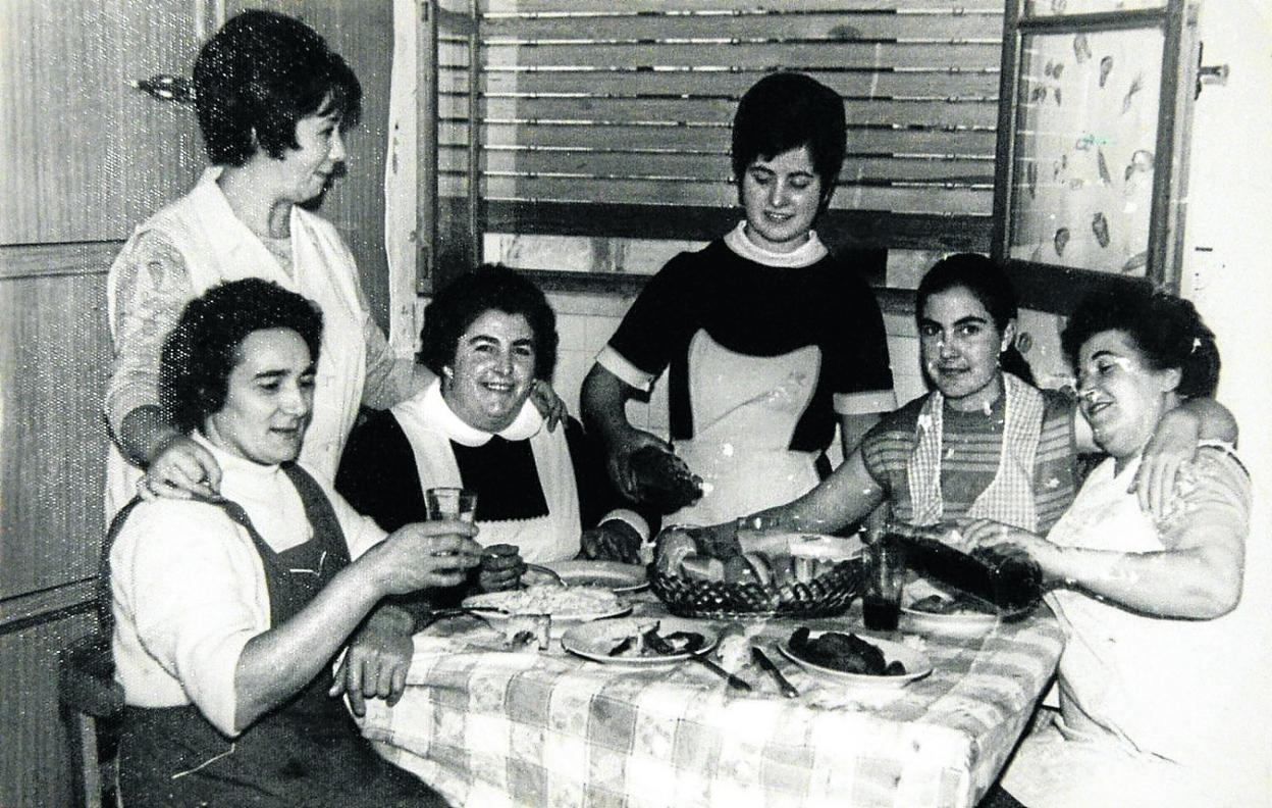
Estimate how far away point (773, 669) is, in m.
1.339
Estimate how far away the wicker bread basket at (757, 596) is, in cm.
156.4
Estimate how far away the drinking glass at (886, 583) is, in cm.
155.1
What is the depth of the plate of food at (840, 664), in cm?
136.7
